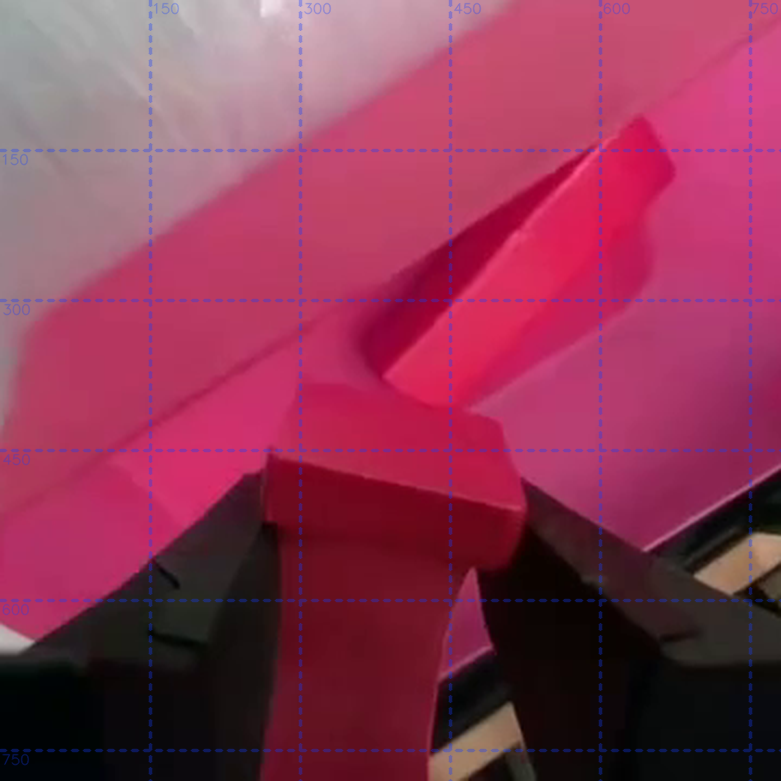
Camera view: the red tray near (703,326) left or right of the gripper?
right
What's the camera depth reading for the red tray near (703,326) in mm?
~209 millimetres
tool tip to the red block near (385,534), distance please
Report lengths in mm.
~25 millimetres
